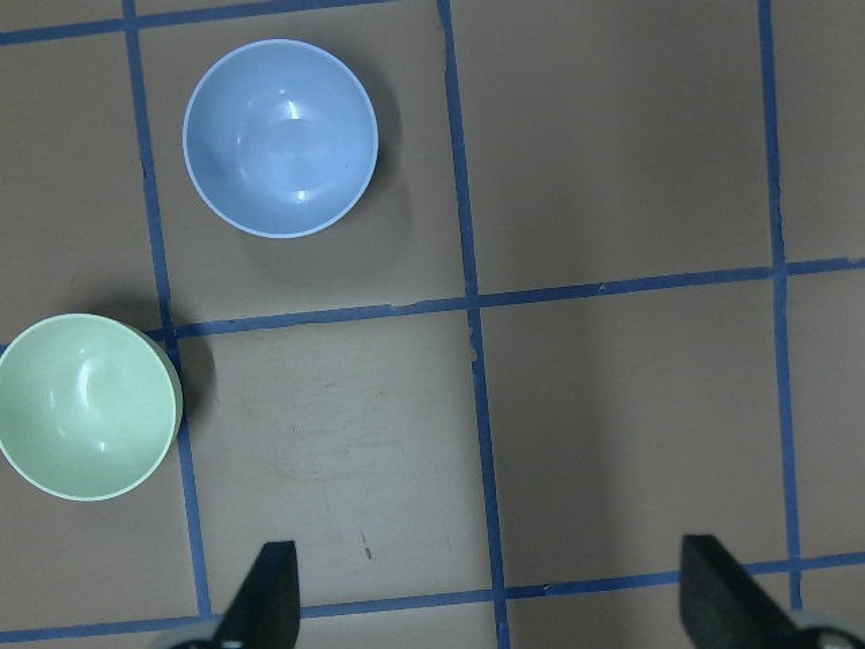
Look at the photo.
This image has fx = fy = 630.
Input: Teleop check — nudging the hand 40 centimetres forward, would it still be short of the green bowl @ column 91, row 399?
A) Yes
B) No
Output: B) No
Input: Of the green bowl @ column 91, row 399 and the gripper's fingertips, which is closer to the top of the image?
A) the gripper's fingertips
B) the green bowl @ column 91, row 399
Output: B) the green bowl @ column 91, row 399
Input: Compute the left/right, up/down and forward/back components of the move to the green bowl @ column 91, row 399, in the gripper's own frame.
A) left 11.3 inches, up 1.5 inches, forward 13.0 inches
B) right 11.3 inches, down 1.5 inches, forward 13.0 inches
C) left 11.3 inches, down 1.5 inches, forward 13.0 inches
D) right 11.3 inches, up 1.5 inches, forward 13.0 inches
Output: C) left 11.3 inches, down 1.5 inches, forward 13.0 inches
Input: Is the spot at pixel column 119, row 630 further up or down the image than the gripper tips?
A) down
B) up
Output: A) down
